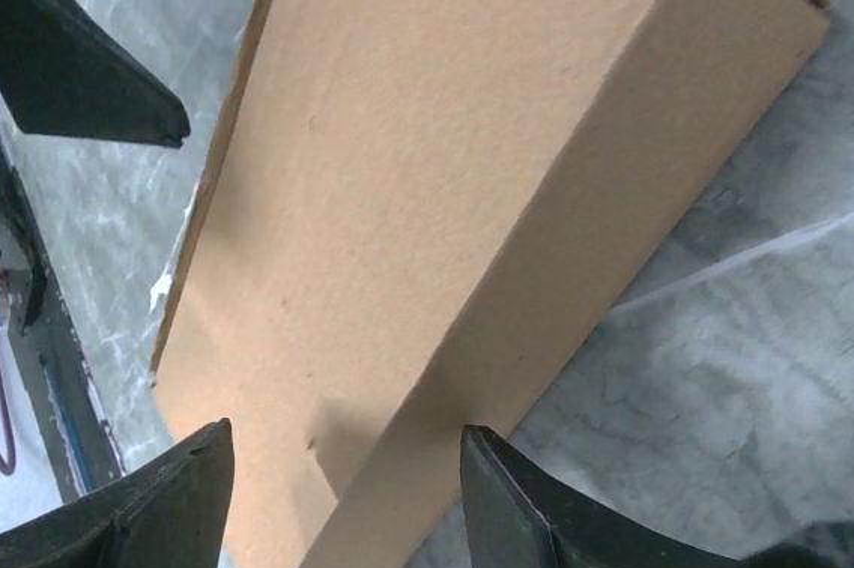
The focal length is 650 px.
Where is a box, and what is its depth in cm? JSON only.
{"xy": [469, 151], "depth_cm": 11.5}
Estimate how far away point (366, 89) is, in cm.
13.3
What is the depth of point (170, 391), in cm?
21.5
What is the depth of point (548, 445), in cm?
16.8
